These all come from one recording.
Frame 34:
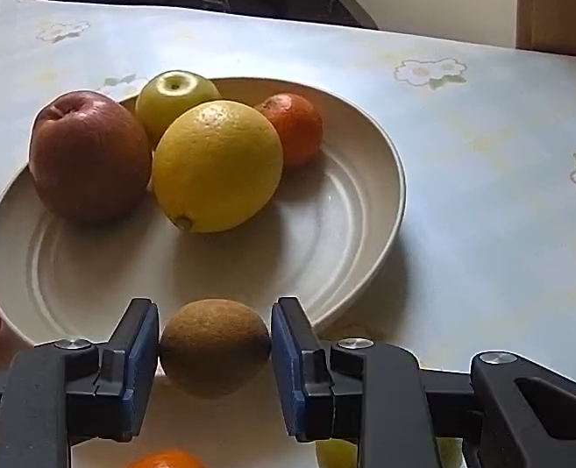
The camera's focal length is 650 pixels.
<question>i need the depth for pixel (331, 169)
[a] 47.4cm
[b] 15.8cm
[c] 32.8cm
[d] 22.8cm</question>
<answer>[c] 32.8cm</answer>
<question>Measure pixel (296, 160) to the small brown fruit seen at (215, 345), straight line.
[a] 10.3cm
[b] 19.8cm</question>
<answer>[b] 19.8cm</answer>
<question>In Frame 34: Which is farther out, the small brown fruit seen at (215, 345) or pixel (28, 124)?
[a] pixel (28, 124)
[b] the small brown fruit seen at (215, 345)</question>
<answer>[a] pixel (28, 124)</answer>
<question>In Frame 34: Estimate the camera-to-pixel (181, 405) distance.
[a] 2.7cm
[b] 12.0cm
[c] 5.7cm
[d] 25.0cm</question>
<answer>[d] 25.0cm</answer>
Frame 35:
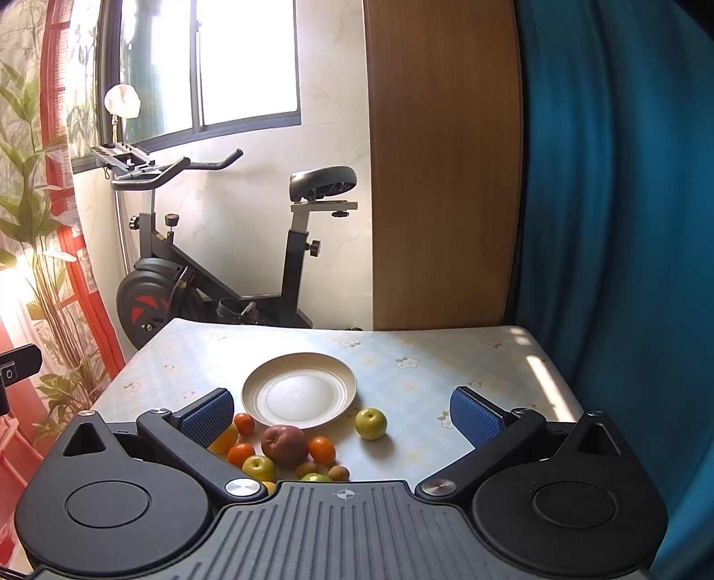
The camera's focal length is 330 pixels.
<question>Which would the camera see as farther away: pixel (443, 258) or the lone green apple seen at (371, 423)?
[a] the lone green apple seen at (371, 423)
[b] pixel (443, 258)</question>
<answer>[b] pixel (443, 258)</answer>
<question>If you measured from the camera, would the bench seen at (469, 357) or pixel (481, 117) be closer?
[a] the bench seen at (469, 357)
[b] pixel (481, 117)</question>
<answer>[b] pixel (481, 117)</answer>
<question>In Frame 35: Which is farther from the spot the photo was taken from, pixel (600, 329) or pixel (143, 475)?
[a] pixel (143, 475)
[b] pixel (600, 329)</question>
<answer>[b] pixel (600, 329)</answer>
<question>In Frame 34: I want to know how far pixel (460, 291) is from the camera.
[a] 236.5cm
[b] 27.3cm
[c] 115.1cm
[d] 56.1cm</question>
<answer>[b] 27.3cm</answer>
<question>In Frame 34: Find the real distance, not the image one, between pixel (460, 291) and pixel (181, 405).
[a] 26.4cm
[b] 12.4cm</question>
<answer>[b] 12.4cm</answer>
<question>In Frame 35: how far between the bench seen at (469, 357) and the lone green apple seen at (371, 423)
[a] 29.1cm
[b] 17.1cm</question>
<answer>[a] 29.1cm</answer>
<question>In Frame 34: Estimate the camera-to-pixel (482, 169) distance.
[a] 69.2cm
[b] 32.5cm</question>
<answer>[b] 32.5cm</answer>
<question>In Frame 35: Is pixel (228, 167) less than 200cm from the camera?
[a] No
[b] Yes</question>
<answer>[b] Yes</answer>
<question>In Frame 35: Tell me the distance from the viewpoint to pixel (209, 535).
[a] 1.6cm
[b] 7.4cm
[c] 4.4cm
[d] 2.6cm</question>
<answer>[c] 4.4cm</answer>
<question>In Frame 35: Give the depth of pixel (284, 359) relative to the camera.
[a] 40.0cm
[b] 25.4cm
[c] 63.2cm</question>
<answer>[c] 63.2cm</answer>
